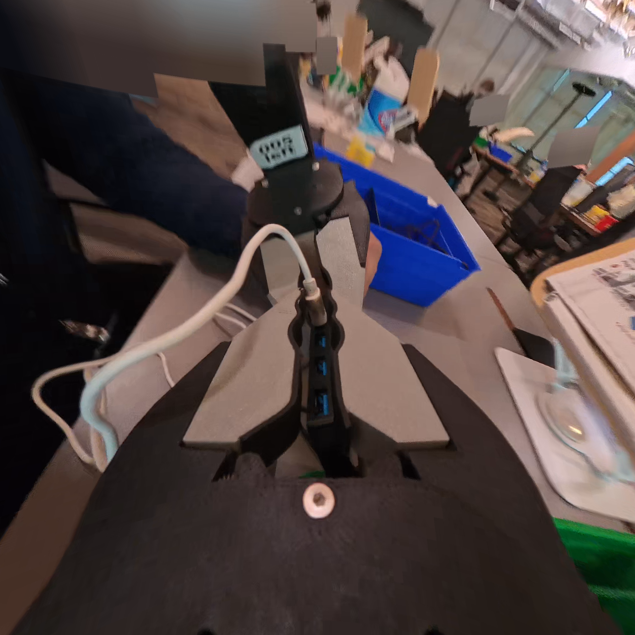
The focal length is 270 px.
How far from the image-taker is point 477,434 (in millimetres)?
66

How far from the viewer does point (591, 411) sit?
44.8 cm

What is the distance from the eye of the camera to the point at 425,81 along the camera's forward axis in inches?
48.17

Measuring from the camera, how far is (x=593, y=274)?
13.93 inches

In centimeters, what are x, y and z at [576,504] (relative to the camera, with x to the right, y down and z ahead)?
(29.8, 21.4, 30.6)

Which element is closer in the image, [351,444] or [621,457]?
[351,444]

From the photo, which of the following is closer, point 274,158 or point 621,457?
point 274,158

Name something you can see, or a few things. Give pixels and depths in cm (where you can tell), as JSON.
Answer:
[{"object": "plug", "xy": [314, 302], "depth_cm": 13.3}, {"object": "blue bin", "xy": [412, 247], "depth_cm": 35.4}, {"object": "black USB hub", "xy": [322, 378], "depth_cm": 11.7}, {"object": "white cable", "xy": [206, 316]}]

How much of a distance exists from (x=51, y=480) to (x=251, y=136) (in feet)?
0.807

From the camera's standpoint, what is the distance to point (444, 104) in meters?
2.179

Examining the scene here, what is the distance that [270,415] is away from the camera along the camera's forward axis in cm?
6.9

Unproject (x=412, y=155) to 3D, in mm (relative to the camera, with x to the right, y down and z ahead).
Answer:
(454, -777, 1275)

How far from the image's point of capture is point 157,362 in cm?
23.1

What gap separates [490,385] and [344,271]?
1.140 ft

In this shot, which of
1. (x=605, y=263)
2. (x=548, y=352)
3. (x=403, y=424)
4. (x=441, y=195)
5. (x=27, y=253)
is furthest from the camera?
(x=441, y=195)

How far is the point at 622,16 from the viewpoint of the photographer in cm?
439.7

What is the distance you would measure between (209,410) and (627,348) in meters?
0.417

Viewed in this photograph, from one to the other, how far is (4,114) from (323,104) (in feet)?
4.487
